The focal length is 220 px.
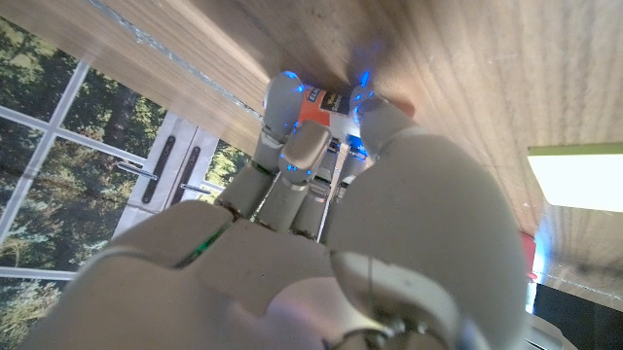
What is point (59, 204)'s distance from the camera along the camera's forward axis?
34.5 centimetres

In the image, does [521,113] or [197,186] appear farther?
[197,186]

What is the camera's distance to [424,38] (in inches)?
3.83

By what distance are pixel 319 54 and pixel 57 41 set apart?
15.49 inches

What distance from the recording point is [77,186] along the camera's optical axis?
355 millimetres

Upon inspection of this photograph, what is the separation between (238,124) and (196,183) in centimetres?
21.8

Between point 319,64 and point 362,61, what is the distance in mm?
30

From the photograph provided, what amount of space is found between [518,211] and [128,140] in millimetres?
582

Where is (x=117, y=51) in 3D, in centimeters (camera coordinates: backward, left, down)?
(-24.4, 22.2, -13.7)

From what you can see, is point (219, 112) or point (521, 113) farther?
point (219, 112)

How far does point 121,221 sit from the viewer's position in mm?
396

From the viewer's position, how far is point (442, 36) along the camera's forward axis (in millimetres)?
94

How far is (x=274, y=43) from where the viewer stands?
137 mm

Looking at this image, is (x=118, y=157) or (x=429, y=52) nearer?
(x=429, y=52)

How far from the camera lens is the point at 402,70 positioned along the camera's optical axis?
0.118 meters

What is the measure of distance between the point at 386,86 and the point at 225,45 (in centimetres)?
11.9

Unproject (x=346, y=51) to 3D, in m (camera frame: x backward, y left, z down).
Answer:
(-0.121, -0.017, -0.068)

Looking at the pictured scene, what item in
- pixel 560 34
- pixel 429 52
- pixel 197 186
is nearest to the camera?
pixel 560 34

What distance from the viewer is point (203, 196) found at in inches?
19.00

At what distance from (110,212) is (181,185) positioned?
11.7 cm

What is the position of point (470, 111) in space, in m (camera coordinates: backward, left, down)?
(-0.127, -0.091, -0.039)

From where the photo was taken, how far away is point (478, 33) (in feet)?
0.288

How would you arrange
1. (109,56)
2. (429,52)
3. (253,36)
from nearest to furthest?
1. (429,52)
2. (253,36)
3. (109,56)
